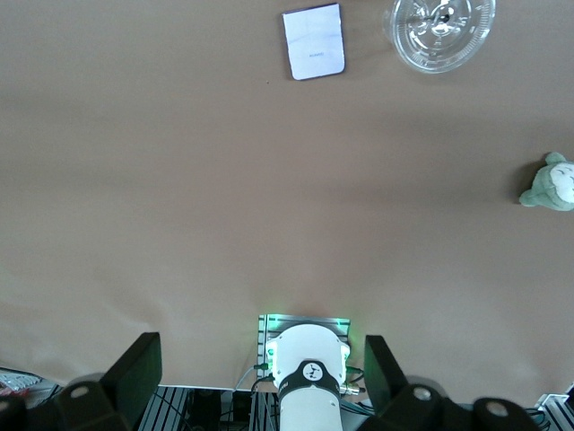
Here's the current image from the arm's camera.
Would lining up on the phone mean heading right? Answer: Yes.
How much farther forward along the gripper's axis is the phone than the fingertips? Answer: 13.4 inches.
